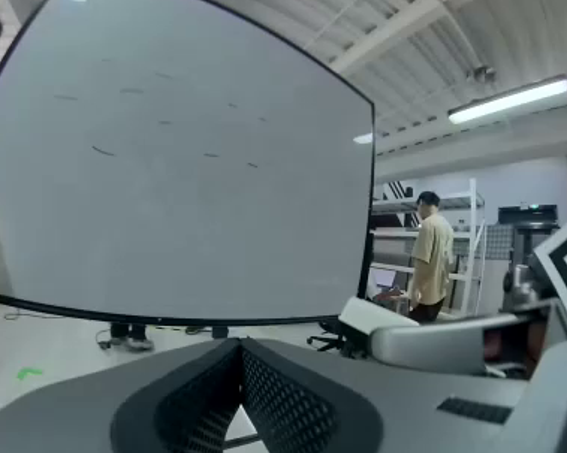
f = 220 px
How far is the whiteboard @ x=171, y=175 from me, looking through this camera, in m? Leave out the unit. 0.44
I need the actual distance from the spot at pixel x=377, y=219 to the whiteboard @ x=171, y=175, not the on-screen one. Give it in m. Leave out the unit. 5.80
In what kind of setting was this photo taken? An indoor workshop or laboratory space.
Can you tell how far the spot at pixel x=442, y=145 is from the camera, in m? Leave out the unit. 3.26
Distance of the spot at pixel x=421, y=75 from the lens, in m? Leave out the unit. 2.21
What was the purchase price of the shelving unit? The photo cannot show its price.
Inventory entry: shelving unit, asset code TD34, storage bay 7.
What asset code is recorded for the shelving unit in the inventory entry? The recorded asset code is TD34.
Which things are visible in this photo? The photo shows a large white board with a dark frame, a person in a pale yellow shirt, white shelving, a ceiling light and black gripper fingers.
